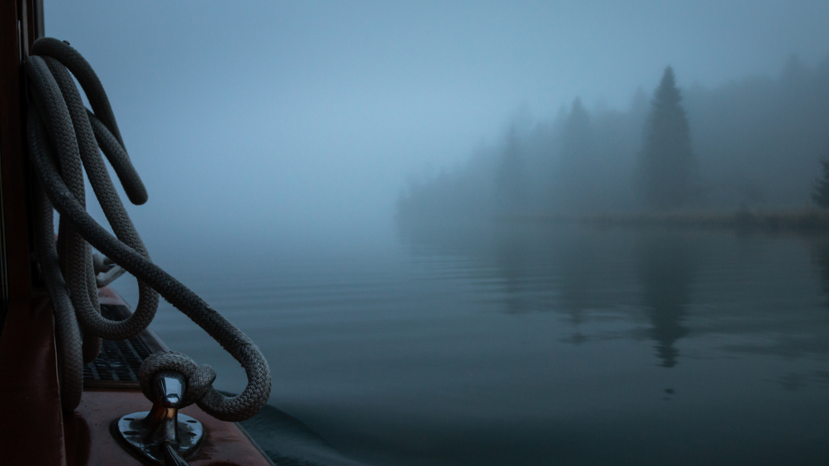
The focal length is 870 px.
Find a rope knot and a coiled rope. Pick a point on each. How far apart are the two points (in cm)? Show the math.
Rope knot: at (179, 367), depth ~ 91.0 cm
Coiled rope: at (73, 255), depth ~ 107.2 cm
Difference in the image plane ~ 22.4 cm
Depth difference = 107.2 - 91.0 = 16.2 cm
Straight-line distance = sqrt(difference in the image plane**2 + depth difference**2) = sqrt(22.4**2 + 16.2**2) = 27.6 cm
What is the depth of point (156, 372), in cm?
90.1
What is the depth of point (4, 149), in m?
1.336
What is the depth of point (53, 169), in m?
1.058
